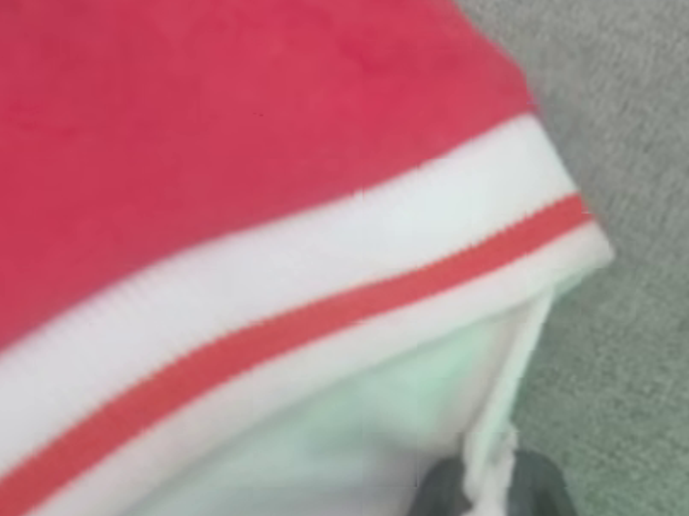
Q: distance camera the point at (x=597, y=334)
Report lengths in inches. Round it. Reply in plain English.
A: 5 in.
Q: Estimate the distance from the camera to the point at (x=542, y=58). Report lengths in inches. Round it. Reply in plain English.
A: Somewhere near 6 in.
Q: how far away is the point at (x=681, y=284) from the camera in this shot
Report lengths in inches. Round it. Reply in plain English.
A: Approximately 5 in.
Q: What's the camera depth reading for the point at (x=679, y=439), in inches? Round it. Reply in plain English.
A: The depth is 5 in.
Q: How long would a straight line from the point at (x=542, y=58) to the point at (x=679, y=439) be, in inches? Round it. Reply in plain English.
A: It's about 3 in.
